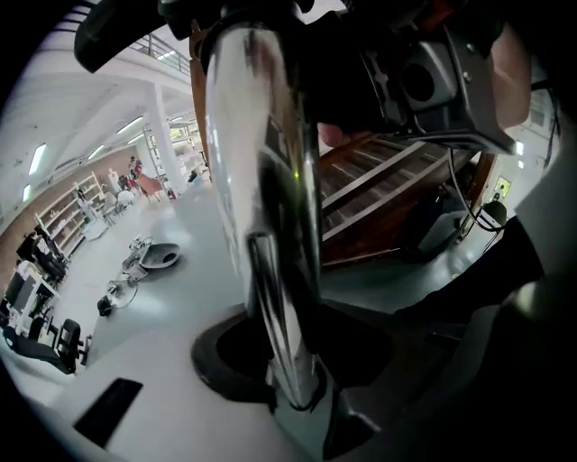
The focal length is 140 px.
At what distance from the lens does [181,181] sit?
7.812ft

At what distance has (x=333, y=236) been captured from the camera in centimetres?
82.6

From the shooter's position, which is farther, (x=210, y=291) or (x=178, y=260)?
(x=178, y=260)

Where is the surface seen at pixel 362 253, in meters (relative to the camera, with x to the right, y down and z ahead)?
(0.585, 0.167, 0.995)

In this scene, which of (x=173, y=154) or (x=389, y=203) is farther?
(x=173, y=154)

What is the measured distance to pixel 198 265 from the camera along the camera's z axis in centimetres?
108.8

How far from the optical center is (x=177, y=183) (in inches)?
90.05

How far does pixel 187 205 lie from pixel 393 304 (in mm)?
3035

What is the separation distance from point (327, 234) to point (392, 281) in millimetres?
687

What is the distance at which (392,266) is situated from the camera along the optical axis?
986mm

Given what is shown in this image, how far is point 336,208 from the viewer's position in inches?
22.29

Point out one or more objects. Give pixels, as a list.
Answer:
- chrome vacuum wand (262, 180)

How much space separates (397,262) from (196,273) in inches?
68.94

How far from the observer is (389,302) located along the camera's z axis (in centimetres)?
78.6

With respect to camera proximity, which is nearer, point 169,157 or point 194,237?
point 194,237

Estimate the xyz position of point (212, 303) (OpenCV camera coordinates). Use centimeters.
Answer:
(-53.8, 50.7, 82.9)

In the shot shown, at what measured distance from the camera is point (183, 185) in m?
2.455

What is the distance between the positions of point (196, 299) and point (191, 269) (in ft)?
1.071
